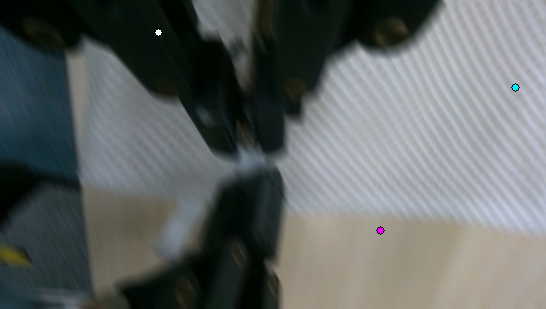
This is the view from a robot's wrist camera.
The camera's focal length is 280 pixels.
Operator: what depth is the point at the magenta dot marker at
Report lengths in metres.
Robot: About 0.145 meters.
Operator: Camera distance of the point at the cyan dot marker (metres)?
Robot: About 0.118 meters.
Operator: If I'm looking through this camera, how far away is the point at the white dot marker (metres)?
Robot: About 0.049 meters.
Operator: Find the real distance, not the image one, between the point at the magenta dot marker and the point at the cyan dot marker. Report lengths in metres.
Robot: About 0.087 meters.
